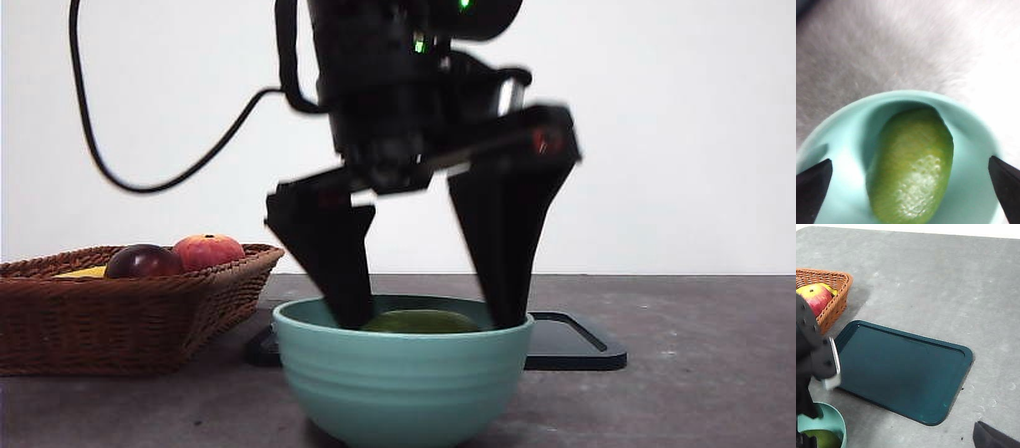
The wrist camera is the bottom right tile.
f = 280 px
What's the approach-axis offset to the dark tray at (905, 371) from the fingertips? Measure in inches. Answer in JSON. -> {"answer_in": 14}
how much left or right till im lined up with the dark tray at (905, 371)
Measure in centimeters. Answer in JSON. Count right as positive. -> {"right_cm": 6}
